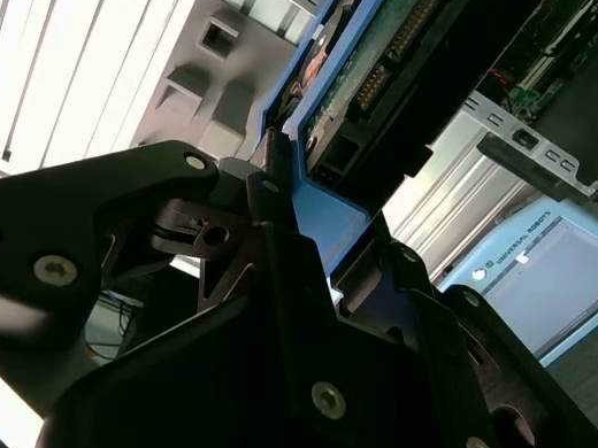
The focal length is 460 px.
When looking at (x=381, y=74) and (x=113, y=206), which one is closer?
(x=113, y=206)

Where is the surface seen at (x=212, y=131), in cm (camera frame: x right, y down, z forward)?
(-6.5, -6.9, 33.6)

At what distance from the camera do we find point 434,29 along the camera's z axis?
118 millimetres

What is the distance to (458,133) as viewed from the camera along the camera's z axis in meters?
0.492

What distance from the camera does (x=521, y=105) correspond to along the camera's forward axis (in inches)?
18.20

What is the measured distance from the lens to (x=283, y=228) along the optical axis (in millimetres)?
101

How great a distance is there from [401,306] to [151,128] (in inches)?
16.70

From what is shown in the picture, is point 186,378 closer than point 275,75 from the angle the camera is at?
Yes

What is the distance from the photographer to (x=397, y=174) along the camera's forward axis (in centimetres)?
13.8

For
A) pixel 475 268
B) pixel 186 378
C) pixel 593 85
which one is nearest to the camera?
pixel 186 378

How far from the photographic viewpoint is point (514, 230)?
510mm

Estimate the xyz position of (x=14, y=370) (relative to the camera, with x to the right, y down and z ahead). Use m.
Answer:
(-0.041, 0.021, 0.065)

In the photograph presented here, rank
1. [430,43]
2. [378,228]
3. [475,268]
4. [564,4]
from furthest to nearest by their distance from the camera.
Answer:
1. [475,268]
2. [564,4]
3. [378,228]
4. [430,43]

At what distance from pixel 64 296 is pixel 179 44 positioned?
418 millimetres

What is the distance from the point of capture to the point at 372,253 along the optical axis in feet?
0.450

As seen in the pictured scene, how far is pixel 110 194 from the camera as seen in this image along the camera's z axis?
8.9cm

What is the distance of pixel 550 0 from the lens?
0.387 m

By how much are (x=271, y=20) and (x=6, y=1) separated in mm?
253

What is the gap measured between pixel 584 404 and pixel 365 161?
2.420 metres

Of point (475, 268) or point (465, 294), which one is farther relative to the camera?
point (475, 268)

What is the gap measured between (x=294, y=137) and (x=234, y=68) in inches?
12.55

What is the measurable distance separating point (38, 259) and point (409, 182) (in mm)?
483

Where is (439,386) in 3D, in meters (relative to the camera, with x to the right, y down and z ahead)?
(0.025, 0.029, 0.083)
